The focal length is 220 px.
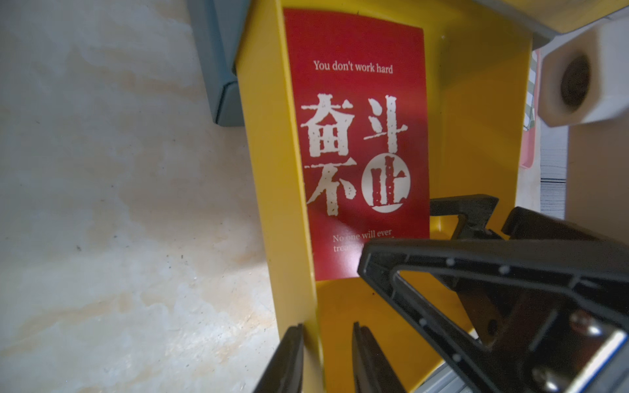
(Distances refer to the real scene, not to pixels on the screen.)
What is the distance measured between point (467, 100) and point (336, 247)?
0.161 meters

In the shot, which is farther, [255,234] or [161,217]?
[255,234]

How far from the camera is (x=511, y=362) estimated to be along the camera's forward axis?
72mm

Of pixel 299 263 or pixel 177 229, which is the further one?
pixel 177 229

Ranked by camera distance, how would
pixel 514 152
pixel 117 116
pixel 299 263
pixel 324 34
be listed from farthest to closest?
pixel 514 152 > pixel 117 116 > pixel 324 34 > pixel 299 263

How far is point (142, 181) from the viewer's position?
150 mm

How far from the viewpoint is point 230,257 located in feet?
0.590

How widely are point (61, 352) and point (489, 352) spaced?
0.738ft

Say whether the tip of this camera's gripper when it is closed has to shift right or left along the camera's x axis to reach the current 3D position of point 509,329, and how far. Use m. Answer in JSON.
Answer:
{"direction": "right", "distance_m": 0.065}

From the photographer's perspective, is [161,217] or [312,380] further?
[161,217]

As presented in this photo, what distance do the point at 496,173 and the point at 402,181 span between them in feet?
0.328

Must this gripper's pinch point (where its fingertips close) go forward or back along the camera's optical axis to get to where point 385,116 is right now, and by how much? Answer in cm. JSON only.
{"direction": "forward", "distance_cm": 2.9}

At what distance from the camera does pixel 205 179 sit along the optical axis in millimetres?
170

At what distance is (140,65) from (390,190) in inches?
7.15

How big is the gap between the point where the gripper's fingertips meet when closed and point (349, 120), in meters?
0.098

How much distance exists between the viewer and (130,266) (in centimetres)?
14.7

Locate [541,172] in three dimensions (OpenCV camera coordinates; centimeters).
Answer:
(59.0, -8.6, 58.6)

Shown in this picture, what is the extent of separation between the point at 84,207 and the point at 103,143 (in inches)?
1.52

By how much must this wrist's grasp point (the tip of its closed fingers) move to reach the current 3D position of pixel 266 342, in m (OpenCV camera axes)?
(-0.049, 0.064, 0.101)

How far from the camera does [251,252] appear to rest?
0.189 metres

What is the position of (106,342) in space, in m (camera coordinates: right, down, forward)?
(-0.139, 0.082, 0.142)

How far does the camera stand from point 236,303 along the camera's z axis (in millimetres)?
183

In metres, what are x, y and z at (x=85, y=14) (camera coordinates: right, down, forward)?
(-0.143, -0.109, 0.134)

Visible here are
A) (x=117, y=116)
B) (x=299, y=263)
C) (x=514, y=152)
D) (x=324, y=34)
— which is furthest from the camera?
(x=514, y=152)

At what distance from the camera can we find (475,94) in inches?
6.85

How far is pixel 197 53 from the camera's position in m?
0.164

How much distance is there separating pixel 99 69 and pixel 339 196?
168 millimetres
